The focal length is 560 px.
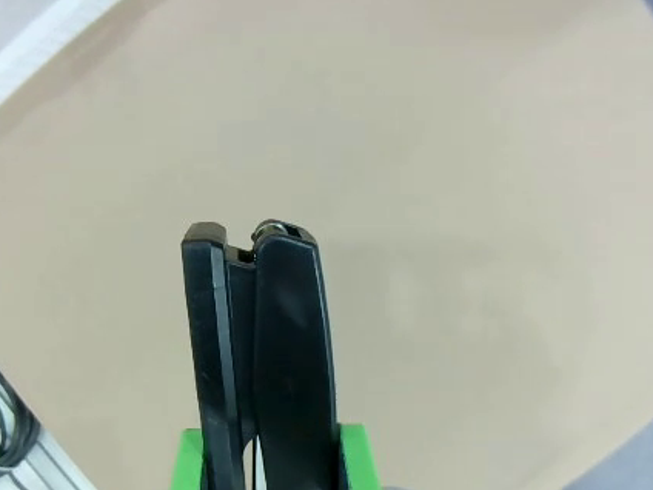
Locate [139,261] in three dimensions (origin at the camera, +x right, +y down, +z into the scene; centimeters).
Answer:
(-13.2, 1.0, 38.2)

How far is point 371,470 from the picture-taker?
120 mm

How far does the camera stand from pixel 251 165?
37.7cm

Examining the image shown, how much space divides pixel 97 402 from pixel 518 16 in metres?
0.427

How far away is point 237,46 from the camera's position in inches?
14.41

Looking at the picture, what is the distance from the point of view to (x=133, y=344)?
0.389 m

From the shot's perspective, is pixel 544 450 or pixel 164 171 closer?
pixel 164 171

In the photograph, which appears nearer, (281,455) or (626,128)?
(281,455)

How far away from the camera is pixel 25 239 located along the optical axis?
1.236 feet

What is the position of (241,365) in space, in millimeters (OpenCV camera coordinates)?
(-20, 28, 128)

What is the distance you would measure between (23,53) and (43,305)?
188 millimetres

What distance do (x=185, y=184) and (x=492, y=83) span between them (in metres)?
0.225

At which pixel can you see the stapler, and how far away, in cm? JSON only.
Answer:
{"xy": [257, 401], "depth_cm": 12.7}

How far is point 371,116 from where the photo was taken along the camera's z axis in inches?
14.78

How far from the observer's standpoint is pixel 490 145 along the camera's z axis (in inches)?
14.96

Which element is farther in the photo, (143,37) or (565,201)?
(565,201)

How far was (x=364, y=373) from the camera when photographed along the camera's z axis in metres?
0.398

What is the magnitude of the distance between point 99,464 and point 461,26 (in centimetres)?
43.2
